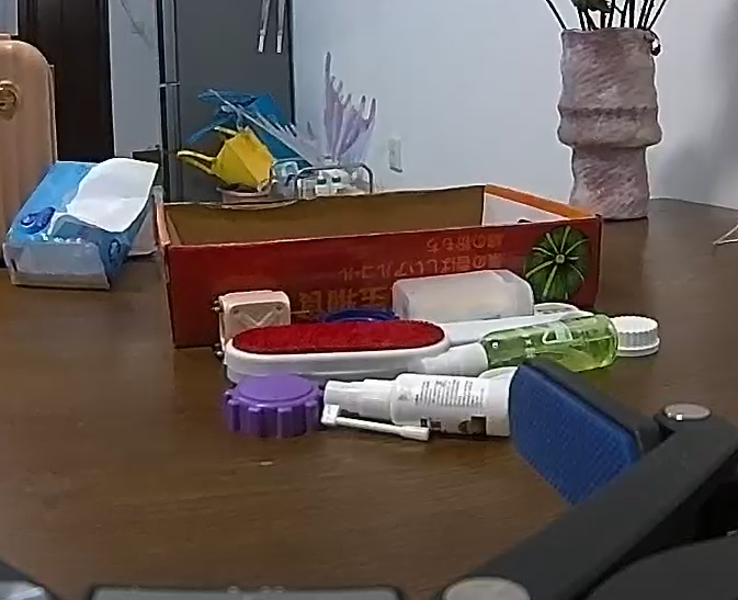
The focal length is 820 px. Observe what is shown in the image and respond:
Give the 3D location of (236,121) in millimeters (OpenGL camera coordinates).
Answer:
(-511, 689, -3091)

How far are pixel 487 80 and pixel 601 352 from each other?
137.6cm

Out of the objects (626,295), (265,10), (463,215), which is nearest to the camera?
(626,295)

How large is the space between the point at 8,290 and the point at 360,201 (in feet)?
1.11

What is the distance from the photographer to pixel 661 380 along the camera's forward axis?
455 millimetres

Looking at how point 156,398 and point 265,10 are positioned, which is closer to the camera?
point 156,398

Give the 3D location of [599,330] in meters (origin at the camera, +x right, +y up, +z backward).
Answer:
(0.136, -0.021, -0.473)

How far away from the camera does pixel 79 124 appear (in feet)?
14.80

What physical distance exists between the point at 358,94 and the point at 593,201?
173.6 cm

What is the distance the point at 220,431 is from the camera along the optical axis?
0.41 meters

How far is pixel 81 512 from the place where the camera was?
320 mm

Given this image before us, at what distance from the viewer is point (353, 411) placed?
412 millimetres

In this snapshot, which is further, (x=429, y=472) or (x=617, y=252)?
(x=617, y=252)

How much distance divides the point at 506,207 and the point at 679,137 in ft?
1.78

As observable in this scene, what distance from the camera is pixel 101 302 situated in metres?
0.65

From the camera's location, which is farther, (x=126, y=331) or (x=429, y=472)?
(x=126, y=331)

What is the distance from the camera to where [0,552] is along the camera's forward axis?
0.28 meters

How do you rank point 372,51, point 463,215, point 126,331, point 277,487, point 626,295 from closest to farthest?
1. point 277,487
2. point 126,331
3. point 626,295
4. point 463,215
5. point 372,51

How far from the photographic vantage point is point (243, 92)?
10.828ft

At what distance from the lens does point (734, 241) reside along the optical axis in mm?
820

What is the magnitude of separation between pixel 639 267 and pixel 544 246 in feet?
0.63

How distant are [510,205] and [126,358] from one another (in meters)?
0.39

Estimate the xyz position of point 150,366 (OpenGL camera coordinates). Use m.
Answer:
(-0.135, -0.044, -0.501)
